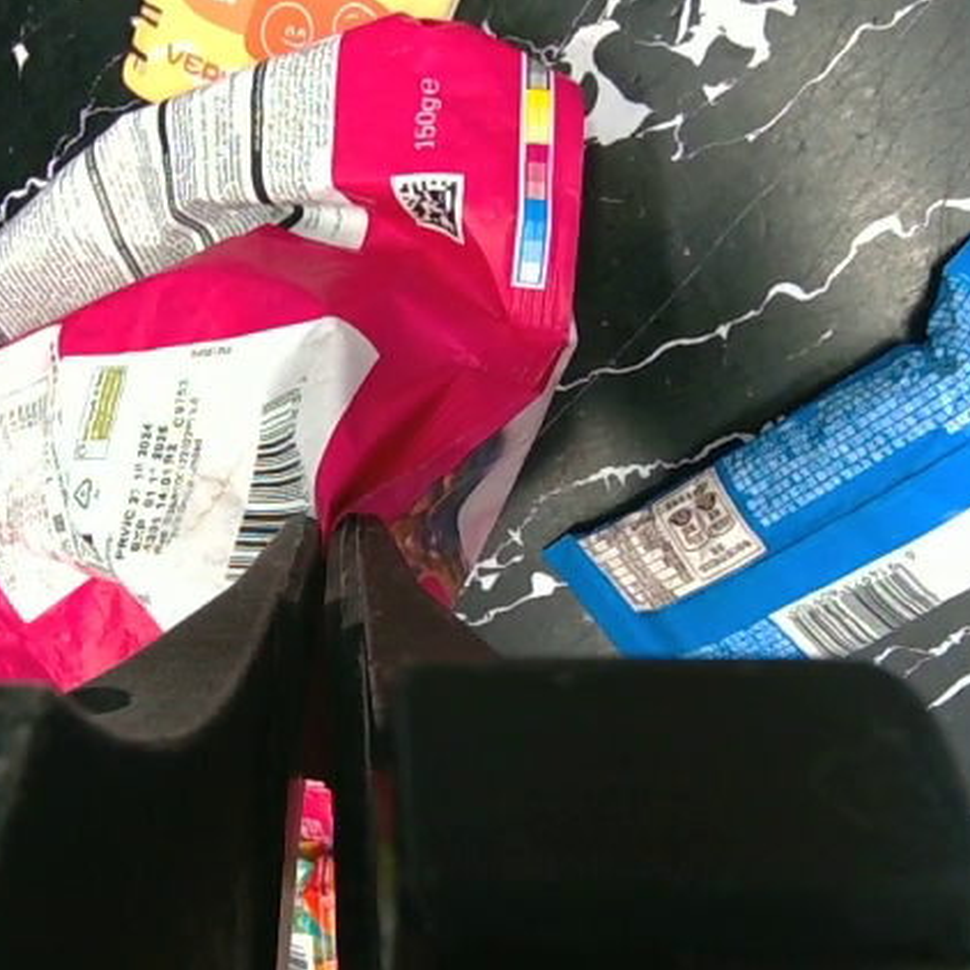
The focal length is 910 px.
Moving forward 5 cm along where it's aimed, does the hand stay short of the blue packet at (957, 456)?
No
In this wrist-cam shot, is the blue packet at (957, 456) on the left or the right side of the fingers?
right
